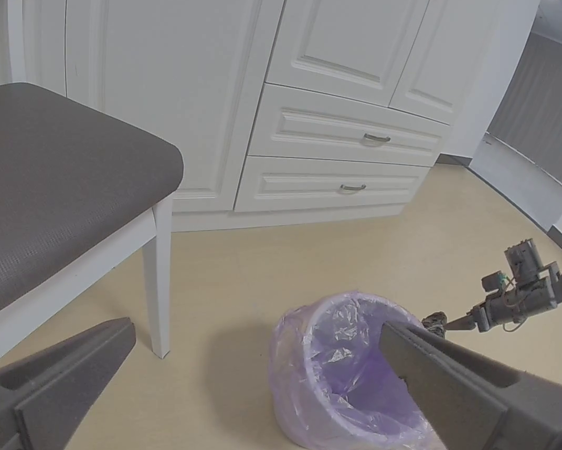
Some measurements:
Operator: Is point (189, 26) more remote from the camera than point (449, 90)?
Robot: No
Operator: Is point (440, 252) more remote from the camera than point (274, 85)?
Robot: Yes
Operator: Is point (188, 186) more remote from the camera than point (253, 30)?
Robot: Yes
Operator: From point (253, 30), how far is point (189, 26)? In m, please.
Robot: 0.126
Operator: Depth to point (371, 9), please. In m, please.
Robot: 0.495
